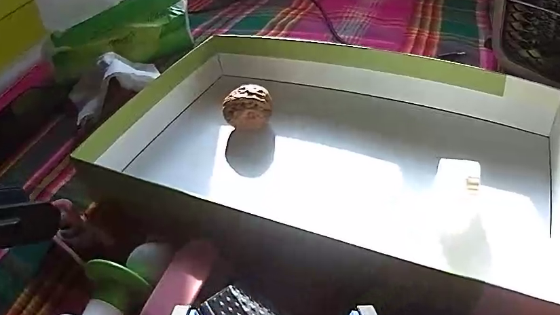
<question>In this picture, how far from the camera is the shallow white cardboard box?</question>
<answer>228 millimeters</answer>
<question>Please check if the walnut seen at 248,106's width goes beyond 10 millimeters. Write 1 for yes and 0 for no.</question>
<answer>1</answer>
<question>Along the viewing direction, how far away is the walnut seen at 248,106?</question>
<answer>236 millimeters</answer>
